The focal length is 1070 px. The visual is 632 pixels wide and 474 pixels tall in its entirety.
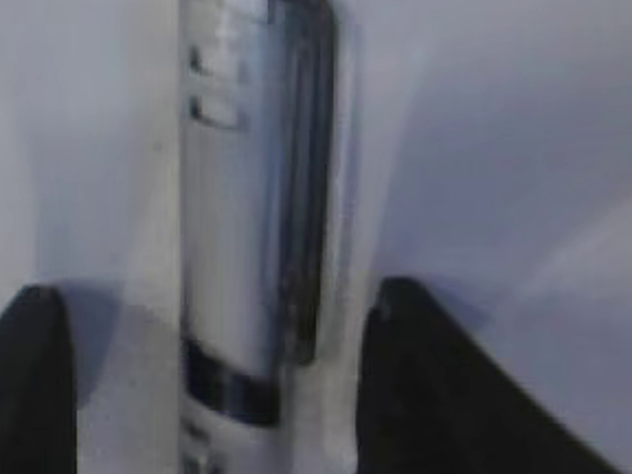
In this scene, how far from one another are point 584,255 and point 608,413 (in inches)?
0.75

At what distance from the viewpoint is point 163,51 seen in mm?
111

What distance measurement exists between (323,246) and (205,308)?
0.015m

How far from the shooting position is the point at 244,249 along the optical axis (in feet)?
0.362

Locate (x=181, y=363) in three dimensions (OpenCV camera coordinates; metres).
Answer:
(-0.015, 0.014, 0.118)

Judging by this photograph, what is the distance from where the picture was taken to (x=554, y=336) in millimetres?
124

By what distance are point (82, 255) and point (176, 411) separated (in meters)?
0.022

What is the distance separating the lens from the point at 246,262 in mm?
111

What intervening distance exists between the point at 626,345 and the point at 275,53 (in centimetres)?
5.2

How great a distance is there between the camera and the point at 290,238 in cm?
11.2

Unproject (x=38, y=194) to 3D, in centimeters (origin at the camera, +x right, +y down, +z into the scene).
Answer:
(-3.1, -0.5, 11.8)

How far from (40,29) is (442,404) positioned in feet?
0.182

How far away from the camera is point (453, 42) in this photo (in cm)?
11.1

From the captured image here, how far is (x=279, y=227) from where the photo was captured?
0.111m

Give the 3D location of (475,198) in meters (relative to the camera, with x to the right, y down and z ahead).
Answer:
(0.017, -0.004, 0.118)

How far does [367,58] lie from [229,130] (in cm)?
1.7

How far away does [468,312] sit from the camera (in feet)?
0.404

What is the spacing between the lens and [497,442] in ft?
0.292
